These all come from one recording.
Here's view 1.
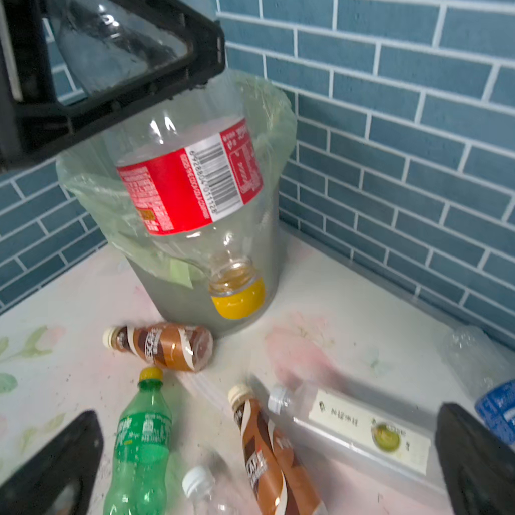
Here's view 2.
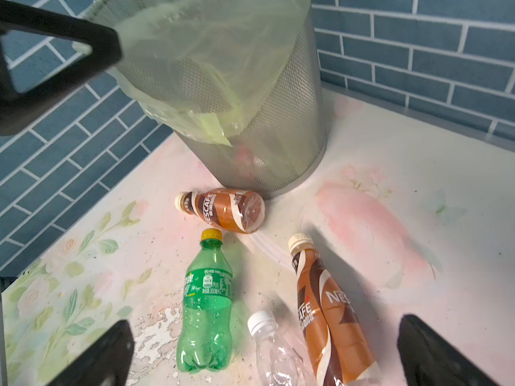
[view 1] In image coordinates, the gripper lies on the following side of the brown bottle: right.
